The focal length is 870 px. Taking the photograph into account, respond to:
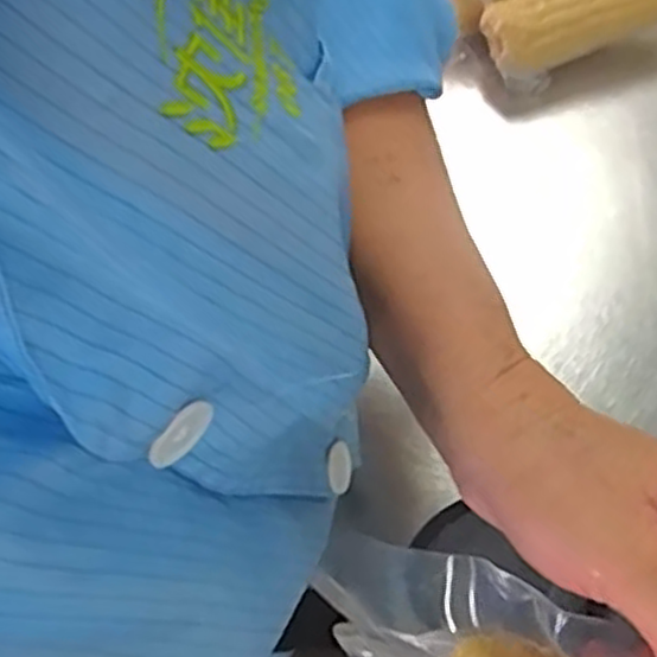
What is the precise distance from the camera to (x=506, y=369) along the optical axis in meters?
0.276

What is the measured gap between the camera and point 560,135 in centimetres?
58.6

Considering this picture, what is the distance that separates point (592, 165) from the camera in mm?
571

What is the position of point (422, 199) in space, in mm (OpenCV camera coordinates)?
(35, -46, 312)

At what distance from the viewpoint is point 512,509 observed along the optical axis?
10.32 inches

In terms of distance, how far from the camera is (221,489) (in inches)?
10.19

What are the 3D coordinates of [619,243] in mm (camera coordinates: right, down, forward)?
(190, -55, 543)

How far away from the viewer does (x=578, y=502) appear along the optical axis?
0.818 ft

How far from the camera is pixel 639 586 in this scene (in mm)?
239

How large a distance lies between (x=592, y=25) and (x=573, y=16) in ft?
0.047

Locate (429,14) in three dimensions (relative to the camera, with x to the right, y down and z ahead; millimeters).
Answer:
(42, -127, 350)

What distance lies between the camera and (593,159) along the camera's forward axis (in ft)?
1.881

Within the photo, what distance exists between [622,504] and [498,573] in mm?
71

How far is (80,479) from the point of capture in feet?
0.702
